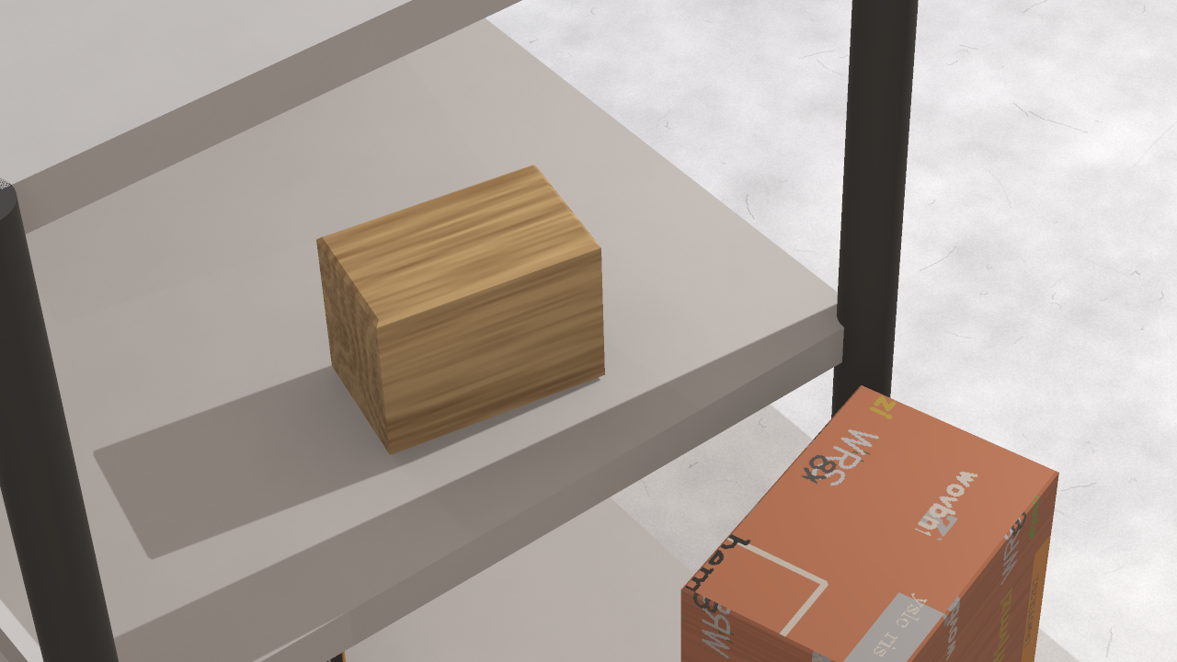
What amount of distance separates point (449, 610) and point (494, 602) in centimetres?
1.6

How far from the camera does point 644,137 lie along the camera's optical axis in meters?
1.155

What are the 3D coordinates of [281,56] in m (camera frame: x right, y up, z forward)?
(-0.066, 0.059, 0.588)

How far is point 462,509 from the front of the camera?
734mm

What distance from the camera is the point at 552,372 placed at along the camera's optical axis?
0.758 m

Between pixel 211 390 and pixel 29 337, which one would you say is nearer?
pixel 29 337

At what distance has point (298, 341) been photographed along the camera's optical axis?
0.784 m

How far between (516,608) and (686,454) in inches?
4.22

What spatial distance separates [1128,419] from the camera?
1024 mm

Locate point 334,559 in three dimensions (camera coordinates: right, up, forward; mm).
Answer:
(-67, -61, 722)

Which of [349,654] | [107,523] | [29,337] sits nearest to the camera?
[29,337]

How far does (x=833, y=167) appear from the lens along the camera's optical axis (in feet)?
3.732

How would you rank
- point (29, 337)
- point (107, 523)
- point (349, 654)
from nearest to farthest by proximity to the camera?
point (29, 337) < point (107, 523) < point (349, 654)

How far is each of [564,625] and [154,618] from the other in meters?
0.254

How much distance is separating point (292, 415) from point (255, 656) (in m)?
0.088

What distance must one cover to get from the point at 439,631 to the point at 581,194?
18.7cm

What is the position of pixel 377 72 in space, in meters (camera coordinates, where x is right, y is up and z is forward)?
(-0.068, 0.083, 0.877)

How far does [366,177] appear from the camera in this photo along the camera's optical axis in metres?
0.838

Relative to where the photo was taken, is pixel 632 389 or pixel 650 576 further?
pixel 650 576

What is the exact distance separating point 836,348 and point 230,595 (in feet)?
0.630

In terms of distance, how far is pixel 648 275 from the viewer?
2.630ft

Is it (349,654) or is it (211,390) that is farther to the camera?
(349,654)

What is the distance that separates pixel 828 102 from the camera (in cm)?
117.0
